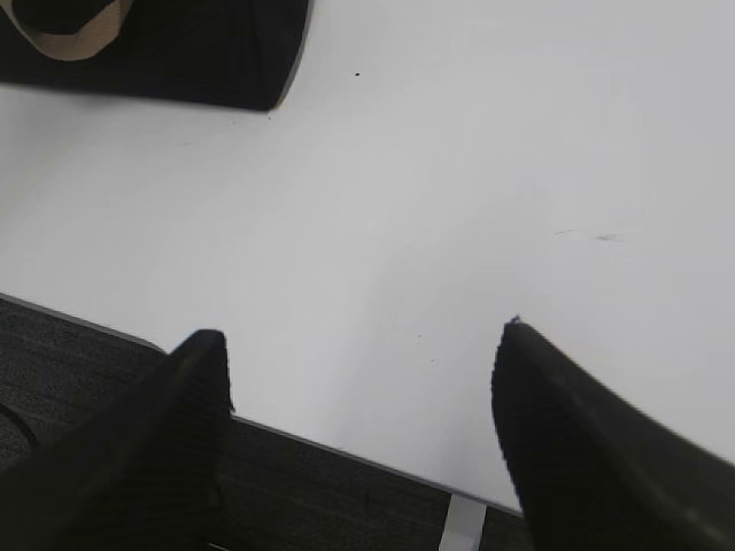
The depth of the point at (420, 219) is 39 centimetres.
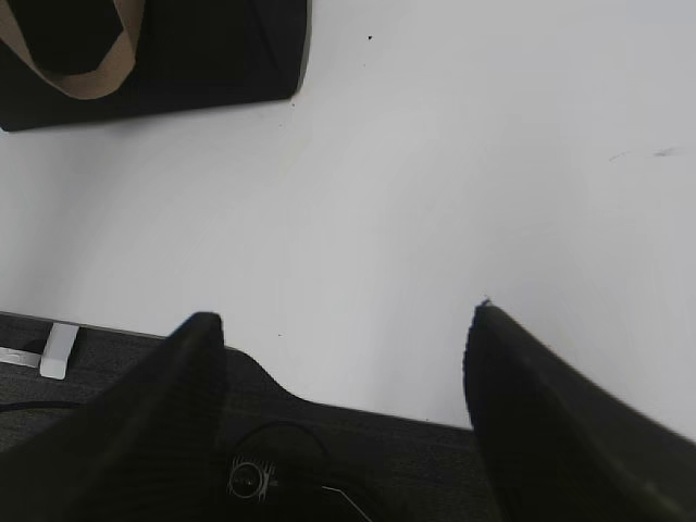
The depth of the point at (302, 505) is 93 centimetres.
